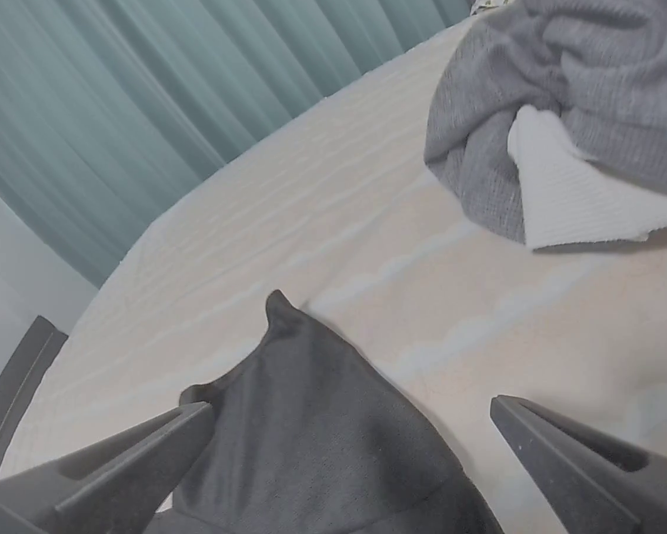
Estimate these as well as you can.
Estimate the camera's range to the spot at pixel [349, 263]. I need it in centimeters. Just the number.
24.8

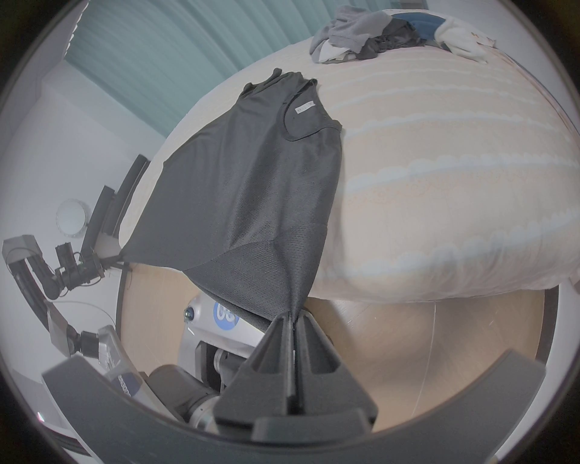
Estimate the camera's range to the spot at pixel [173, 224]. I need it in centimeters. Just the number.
26.3

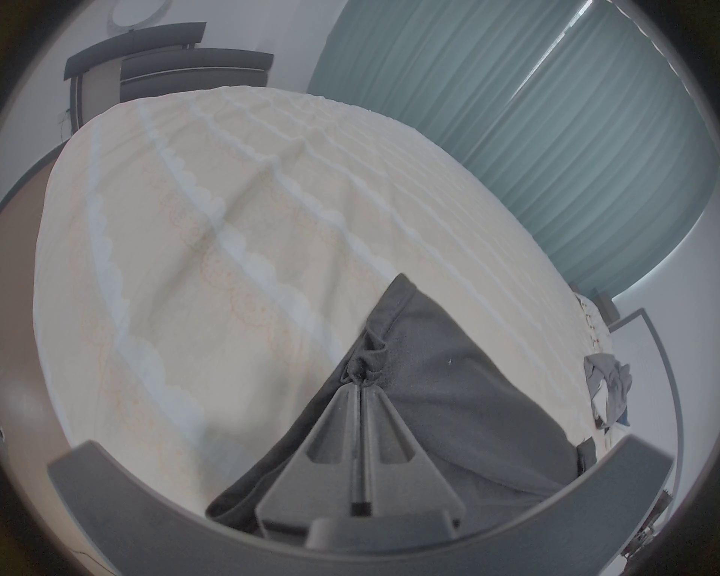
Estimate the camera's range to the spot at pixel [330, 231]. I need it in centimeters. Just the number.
14.8

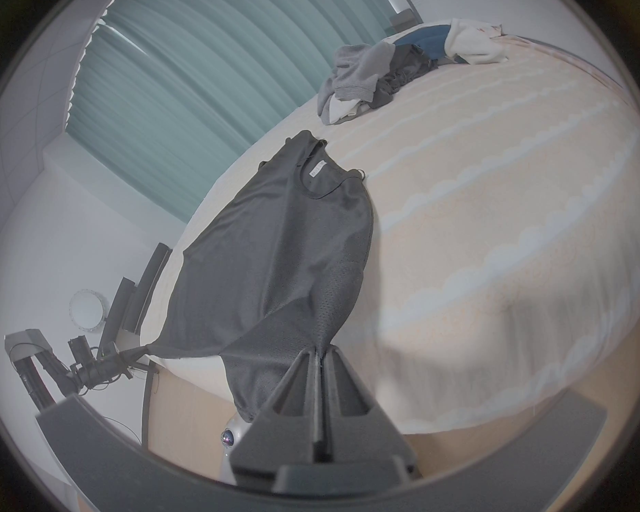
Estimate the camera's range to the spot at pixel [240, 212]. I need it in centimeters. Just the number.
38.7

